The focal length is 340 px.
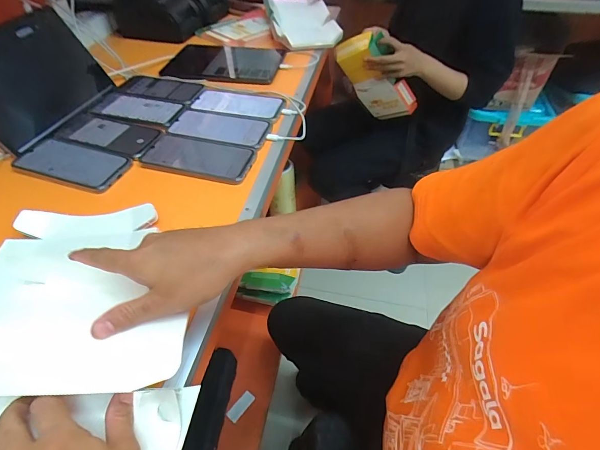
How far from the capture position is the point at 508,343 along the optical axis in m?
0.245

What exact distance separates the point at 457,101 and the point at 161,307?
40.78 inches

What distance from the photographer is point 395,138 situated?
1.107 meters

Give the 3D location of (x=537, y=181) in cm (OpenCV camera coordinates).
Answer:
(16.8, -3.1, 24.9)

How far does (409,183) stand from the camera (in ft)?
3.849

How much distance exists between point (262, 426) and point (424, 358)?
653mm

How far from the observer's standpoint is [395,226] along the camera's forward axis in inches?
14.30

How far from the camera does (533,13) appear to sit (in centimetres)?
138.5

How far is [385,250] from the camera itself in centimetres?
36.7

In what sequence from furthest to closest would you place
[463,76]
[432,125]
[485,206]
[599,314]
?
1. [432,125]
2. [463,76]
3. [485,206]
4. [599,314]

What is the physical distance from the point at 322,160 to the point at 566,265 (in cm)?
95.5

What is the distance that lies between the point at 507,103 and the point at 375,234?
1555 mm

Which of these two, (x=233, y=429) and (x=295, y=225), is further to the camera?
(x=233, y=429)

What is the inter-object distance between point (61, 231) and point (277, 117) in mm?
384

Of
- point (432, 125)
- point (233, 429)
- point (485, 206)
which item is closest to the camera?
point (485, 206)

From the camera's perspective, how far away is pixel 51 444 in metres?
0.226

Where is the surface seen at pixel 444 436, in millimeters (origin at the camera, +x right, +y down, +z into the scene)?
(116, 171, 278)

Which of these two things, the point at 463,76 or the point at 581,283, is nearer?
the point at 581,283

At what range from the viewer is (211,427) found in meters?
0.844

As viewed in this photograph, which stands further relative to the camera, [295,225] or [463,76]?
[463,76]

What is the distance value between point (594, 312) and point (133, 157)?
56.4 centimetres

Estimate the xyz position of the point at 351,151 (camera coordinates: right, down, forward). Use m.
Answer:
(0.168, -0.240, 1.130)

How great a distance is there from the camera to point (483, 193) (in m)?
0.299
